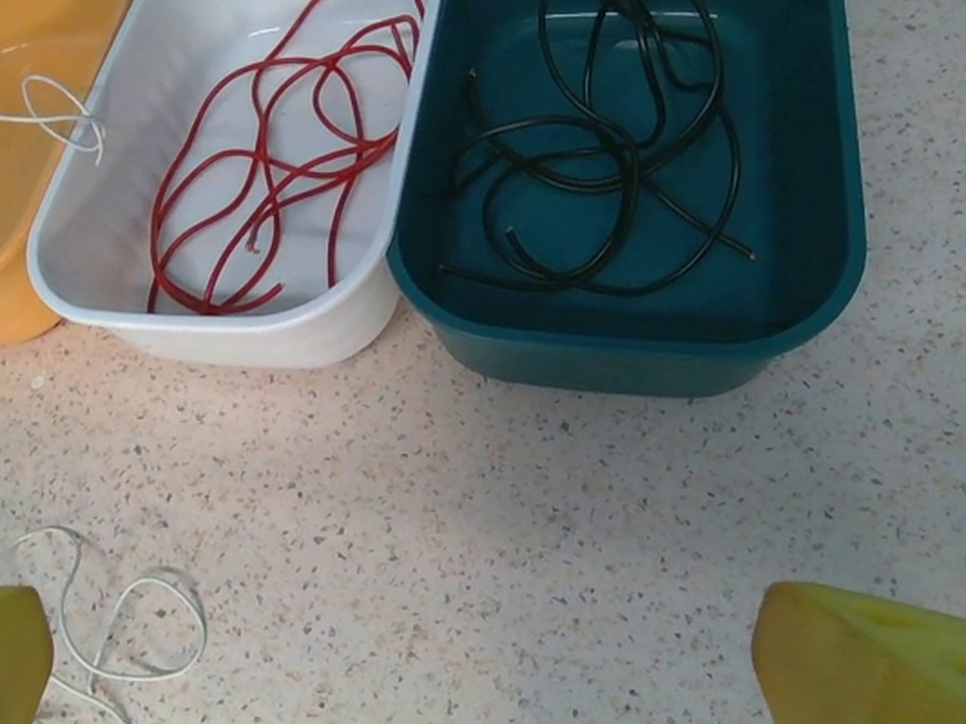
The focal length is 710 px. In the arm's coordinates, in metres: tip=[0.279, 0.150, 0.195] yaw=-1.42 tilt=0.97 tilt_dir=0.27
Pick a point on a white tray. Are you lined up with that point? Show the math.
White tray: pixel (232, 80)
Going straight down, the gripper lands at: (489, 698)
Error right in the picture ≈ -0.123 m
Error up in the picture ≈ 0.324 m
Picture right, in the arm's axes = (cos(yaw), sin(yaw)) = (cos(-1.42), sin(-1.42)) = (0.150, -0.989)
Picture up, in the arm's axes = (-sin(yaw), cos(yaw)) = (0.989, 0.150)
Move = error right × picture right + error up × picture up = -0.123 × (0.150, -0.989) + 0.324 × (0.989, 0.150) = (0.302, 0.170) m
New position = tip + move = (0.279, 0.150) + (0.302, 0.170) = (0.581, 0.320) m
Length of the move = √(0.302² + 0.170²) = 0.347 m
Lined up (within 0.02 m)? 0.347 ≥ 0.02, so no
